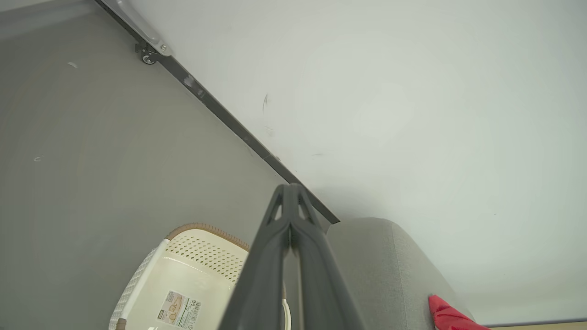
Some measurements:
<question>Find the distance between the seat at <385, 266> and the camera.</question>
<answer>Roughly 25.2 in.</answer>
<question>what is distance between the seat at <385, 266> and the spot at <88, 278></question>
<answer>Roughly 27.6 in.</answer>
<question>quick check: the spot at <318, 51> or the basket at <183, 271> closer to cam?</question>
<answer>The basket at <183, 271>.</answer>
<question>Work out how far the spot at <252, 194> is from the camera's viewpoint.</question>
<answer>Roughly 31.9 in.</answer>
